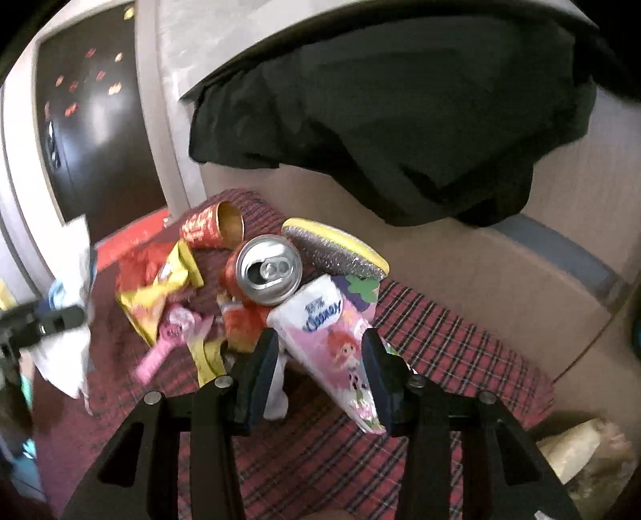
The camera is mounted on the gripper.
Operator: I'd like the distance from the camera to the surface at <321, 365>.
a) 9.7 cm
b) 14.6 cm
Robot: b) 14.6 cm
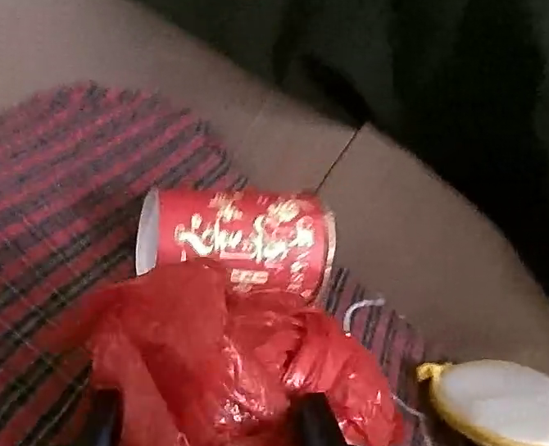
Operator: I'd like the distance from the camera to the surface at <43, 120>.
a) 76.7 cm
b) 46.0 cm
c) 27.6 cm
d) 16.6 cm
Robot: c) 27.6 cm
